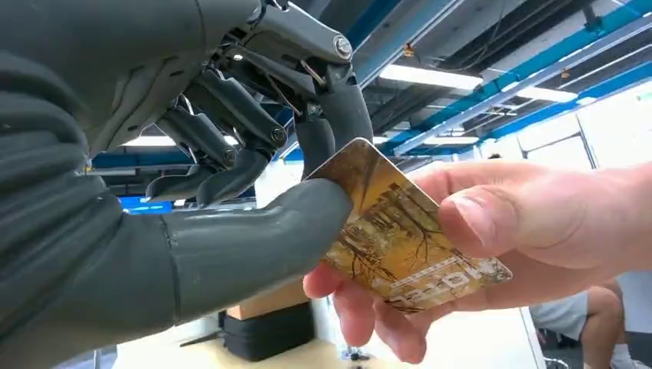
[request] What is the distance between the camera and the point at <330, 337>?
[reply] 89.8 centimetres
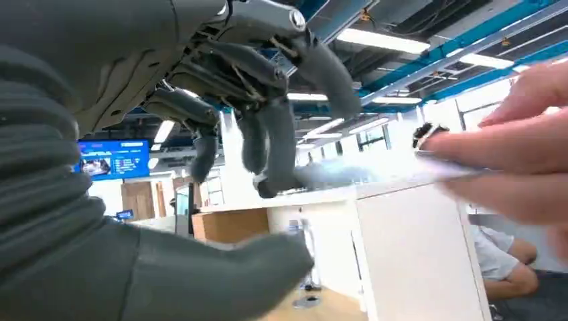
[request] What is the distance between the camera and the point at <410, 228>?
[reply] 32.3 centimetres
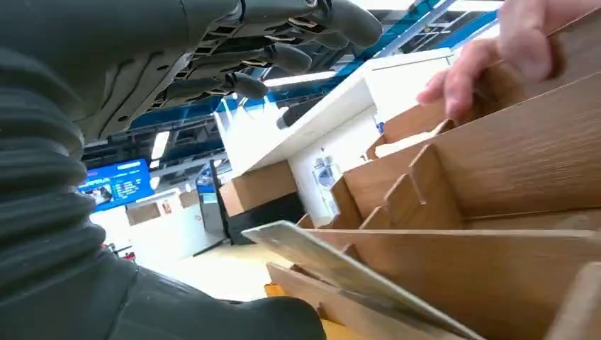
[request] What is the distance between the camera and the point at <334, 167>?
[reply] 84.4 centimetres
